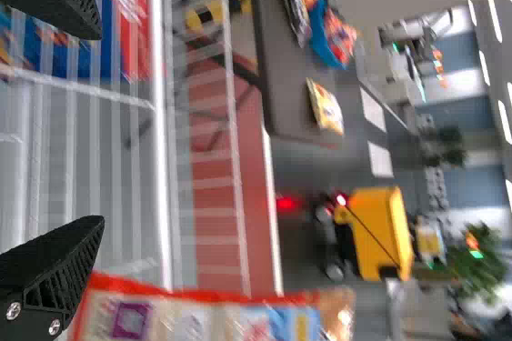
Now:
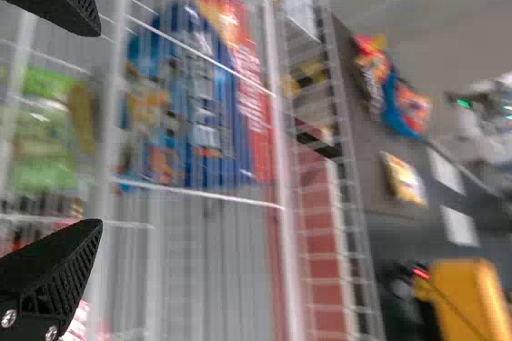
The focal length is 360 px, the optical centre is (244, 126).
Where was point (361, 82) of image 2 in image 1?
[289, 5]
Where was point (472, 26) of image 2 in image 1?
out of view
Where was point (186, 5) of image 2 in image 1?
out of view
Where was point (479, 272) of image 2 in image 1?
[390, 197]
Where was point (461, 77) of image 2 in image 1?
[391, 12]
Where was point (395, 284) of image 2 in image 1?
[318, 209]
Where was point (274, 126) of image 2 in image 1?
[149, 16]
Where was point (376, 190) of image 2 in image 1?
[296, 116]
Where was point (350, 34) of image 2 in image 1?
out of view
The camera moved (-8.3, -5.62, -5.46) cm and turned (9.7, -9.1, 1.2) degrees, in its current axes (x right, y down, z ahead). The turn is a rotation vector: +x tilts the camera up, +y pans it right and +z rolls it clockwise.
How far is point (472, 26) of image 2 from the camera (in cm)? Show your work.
Match in image 1: out of view, so can't triangulate
Estimated depth: about 158.2 cm
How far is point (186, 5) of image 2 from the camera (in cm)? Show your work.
Match in image 1: out of view, so can't triangulate
Estimated depth: about 49.7 cm
